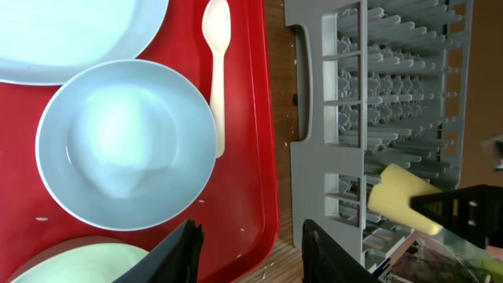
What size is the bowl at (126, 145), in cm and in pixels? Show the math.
Real span ≈ 12.3 cm
Edges: (126, 59), (126, 230)
Apparent span = 230 - 59 = 171 px
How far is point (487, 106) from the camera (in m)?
0.68
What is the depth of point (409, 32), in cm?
43.3
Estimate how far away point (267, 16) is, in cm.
30.6
